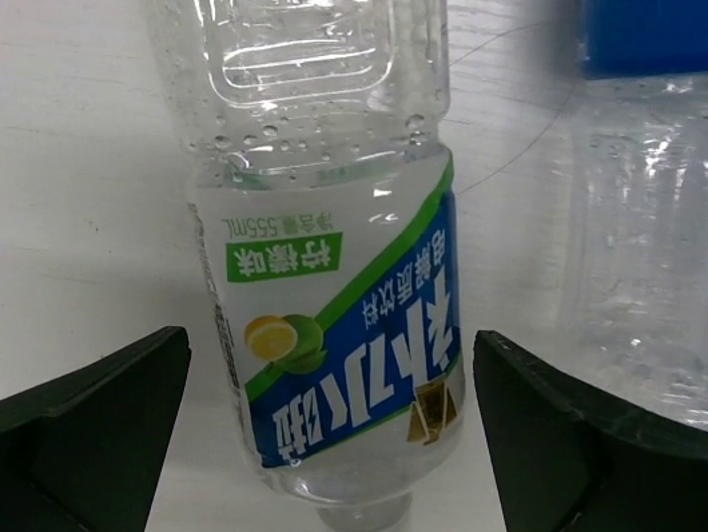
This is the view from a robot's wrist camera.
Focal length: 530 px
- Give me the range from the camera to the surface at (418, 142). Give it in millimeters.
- 169 mm
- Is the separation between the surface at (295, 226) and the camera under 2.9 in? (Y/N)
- N
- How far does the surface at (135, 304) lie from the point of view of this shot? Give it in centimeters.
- 18.3 cm
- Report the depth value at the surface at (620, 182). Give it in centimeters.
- 17.6 cm
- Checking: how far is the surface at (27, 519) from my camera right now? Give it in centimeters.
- 7.6 cm
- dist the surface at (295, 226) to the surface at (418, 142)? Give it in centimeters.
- 7.5 cm
